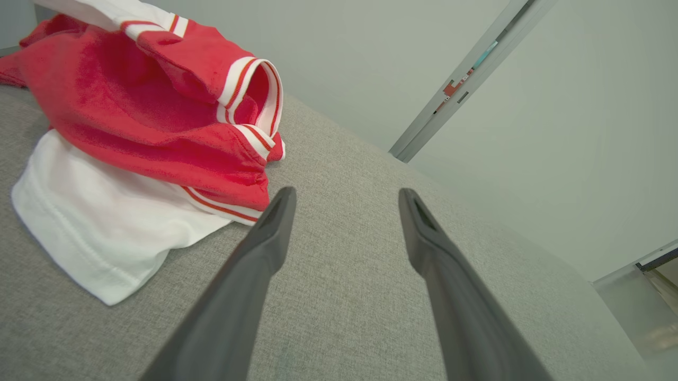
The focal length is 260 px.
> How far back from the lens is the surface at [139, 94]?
Maybe 0.183 m.
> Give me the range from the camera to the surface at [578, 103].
0.642 m from the camera.
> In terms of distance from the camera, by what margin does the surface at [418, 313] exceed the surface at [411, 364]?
0.035 m behind.
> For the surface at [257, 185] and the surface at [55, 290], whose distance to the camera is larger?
It would be the surface at [257, 185].
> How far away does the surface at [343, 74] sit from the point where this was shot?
Approximately 0.681 m.
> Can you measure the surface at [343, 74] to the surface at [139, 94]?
roughly 0.566 m
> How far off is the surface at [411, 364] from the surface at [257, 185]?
0.190 m
